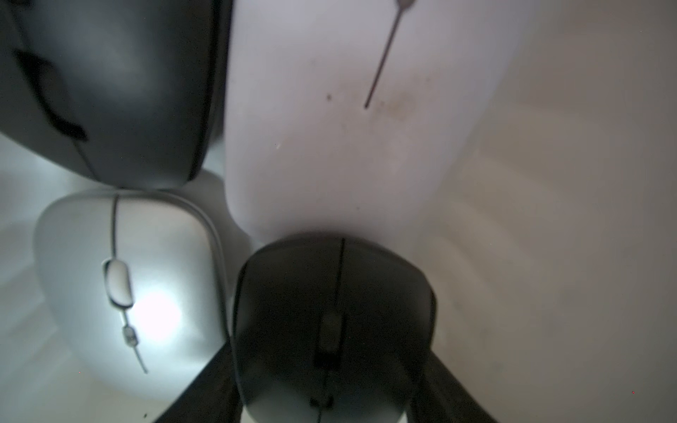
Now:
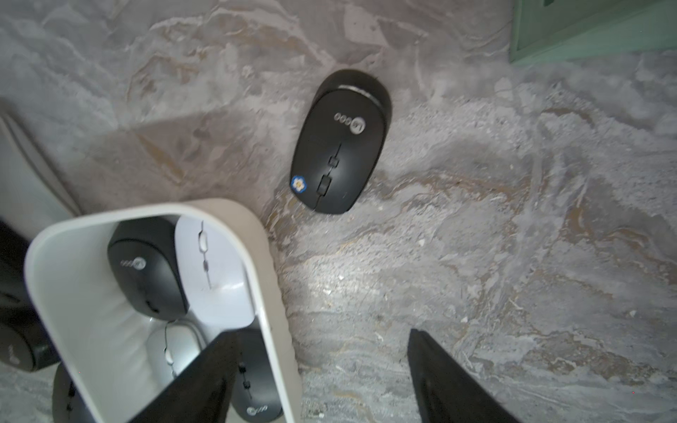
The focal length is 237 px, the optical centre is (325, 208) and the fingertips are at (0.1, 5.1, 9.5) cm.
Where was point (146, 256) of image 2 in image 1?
out of view
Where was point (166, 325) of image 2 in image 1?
[115, 192]
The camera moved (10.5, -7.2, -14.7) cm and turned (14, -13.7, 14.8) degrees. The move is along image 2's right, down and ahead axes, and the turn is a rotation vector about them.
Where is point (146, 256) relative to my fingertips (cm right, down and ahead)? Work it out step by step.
In image 1: out of view, so can't triangulate
Estimated depth ~ 18.8 cm
Right of the camera ~ -14.1 cm
Down from the camera ~ 3.5 cm
From the fingertips = (right, down, depth) - fingertips = (-14.1, 3.5, 18.8) - (0.1, 5.1, 9.5) = (-14.2, -1.6, 9.3) cm
Between the fingers? no
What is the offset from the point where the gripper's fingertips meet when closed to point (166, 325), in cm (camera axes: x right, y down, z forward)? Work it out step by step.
In image 1: (115, 192)
Lens distortion: small, but non-square pixels can throw off triangulation
Estimated depth ~ 22.6 cm
Right of the camera ~ -15.1 cm
Down from the camera ~ 10.4 cm
From the fingertips = (right, down, depth) - fingertips = (-15.1, 10.4, 22.6) - (0.1, 5.1, 9.5) = (-15.2, 5.3, 13.1) cm
Between the fingers? no
